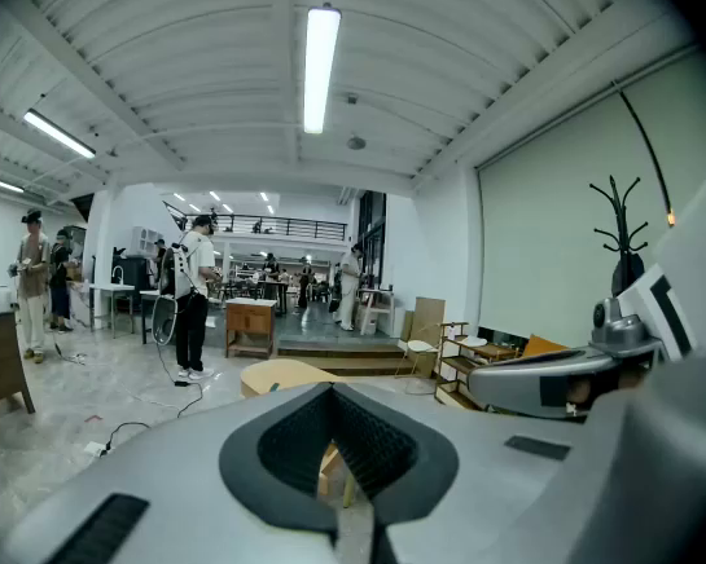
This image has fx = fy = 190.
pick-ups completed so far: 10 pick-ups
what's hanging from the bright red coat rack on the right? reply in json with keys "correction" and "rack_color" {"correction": "the coat rack isn't red, it's black", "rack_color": "black"}
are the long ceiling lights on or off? the long ceiling lights are on.
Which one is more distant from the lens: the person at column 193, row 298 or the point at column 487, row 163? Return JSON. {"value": "point at column 487, row 163"}
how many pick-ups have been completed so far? 10 pick-ups have been completed so far.
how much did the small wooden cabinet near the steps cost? can't tell from the photo
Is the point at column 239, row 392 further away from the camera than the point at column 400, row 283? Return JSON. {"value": false}
